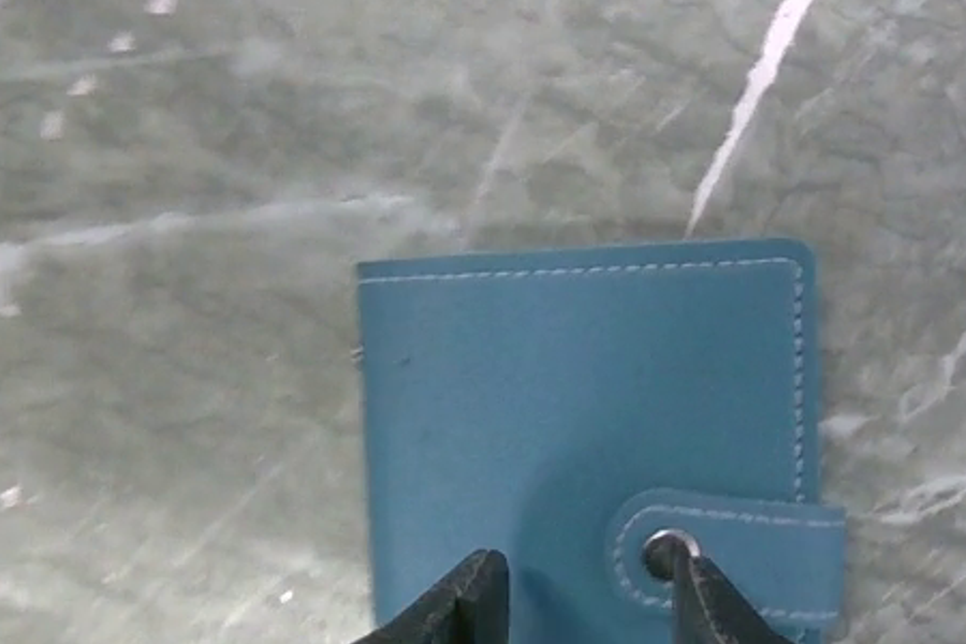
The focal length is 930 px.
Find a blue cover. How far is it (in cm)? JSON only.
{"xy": [591, 376], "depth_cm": 16.9}
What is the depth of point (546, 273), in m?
0.167
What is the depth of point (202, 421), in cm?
17.5
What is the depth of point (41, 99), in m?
0.167
